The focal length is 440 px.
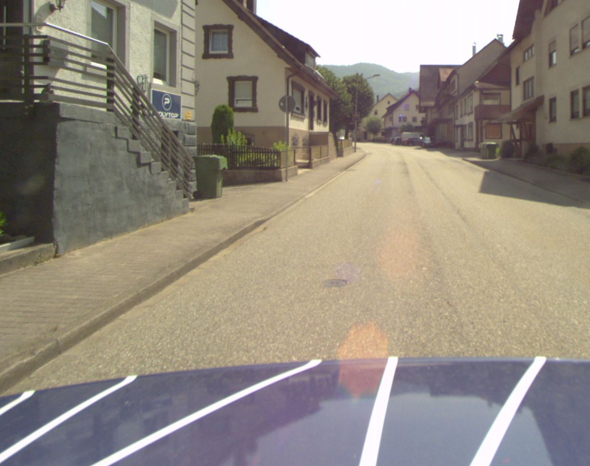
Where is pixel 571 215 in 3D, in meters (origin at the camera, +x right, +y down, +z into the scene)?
(5.92, -0.26, 8.47)

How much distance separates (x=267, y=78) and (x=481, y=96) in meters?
21.1

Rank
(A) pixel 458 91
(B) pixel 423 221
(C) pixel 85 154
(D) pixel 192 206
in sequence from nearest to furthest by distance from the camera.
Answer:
(C) pixel 85 154 → (B) pixel 423 221 → (D) pixel 192 206 → (A) pixel 458 91

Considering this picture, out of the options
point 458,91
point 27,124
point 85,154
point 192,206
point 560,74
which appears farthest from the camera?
point 458,91

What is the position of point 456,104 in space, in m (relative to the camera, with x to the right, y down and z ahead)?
(19.48, -15.08, 48.42)

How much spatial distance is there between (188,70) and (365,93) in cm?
4573

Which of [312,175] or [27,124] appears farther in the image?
[312,175]

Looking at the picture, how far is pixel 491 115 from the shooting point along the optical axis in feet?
106

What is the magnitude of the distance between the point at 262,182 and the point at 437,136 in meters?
53.4

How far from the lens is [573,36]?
15.8 m

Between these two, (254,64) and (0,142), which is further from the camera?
(254,64)

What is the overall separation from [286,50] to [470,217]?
17005 millimetres

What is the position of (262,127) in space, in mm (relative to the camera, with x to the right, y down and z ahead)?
(-1363, -4804, 20202)

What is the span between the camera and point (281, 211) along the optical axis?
1032 centimetres

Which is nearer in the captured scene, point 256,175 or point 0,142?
point 0,142

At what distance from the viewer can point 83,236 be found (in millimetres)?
6600

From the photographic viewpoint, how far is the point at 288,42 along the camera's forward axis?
77.3 feet

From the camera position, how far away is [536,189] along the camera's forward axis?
41.4 ft

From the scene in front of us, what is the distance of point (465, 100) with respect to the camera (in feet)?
132

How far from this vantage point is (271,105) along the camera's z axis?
19.9m

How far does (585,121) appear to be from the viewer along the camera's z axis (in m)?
15.3

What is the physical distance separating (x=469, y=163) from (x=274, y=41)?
44.0 feet

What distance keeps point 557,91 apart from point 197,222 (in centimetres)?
1798
